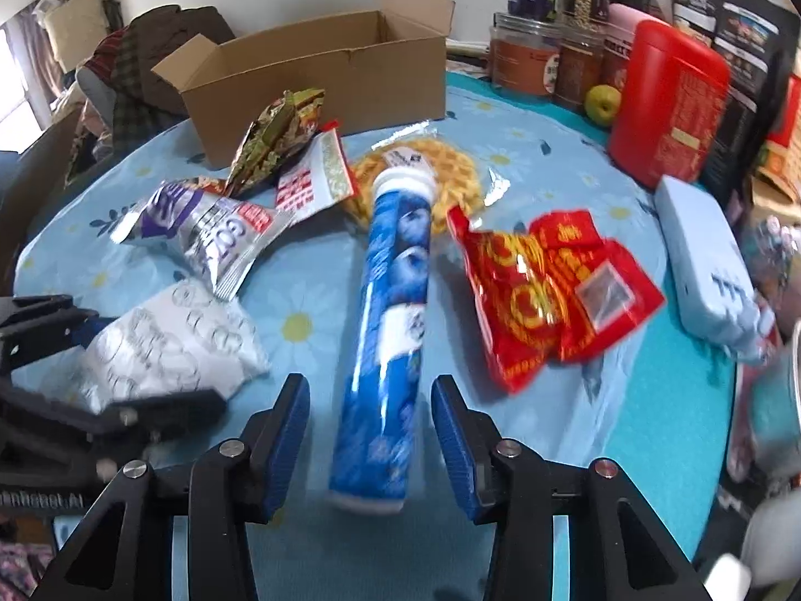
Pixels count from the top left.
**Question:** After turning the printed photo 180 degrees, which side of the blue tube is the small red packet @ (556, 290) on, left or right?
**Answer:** left

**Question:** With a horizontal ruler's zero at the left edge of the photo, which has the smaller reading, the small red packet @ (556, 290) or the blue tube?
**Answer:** the blue tube

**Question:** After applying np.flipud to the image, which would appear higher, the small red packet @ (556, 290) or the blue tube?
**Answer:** the blue tube

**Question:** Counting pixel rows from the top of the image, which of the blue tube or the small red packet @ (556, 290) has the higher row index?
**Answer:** the blue tube

